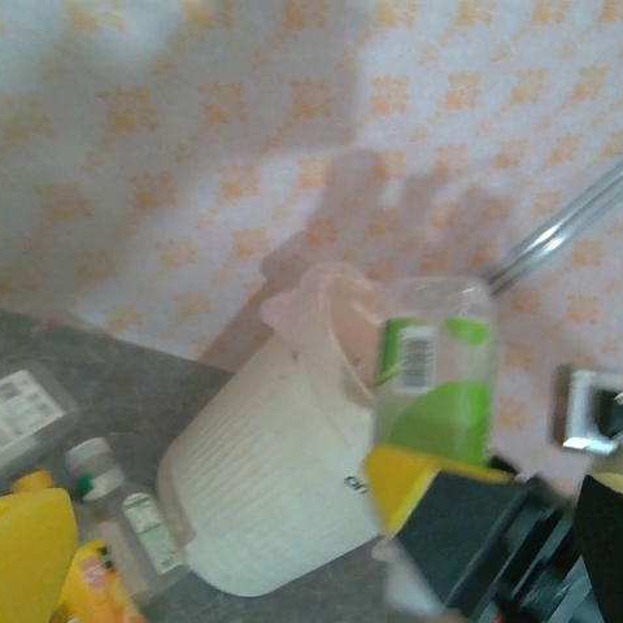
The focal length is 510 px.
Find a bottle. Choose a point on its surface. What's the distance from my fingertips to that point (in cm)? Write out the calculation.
Where the fingertips would meet: pixel (323, 501), depth: about 9.4 cm
Bottle: pixel (146, 550), depth: about 45.7 cm
Ahead = object depth - fingertip depth = 45.7 - 9.4 = 36.3 cm
Right of the fingertips: about -15.5 cm
Down from the fingertips: about 18.0 cm
Straight-line distance = sqrt(ahead^2 + right^2 + down^2) = sqrt(36.3^2 + (-15.5)^2 + 18.0^2) = 43.4 cm
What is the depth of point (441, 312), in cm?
25.7
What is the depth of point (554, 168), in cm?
75.5
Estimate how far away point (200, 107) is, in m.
0.513
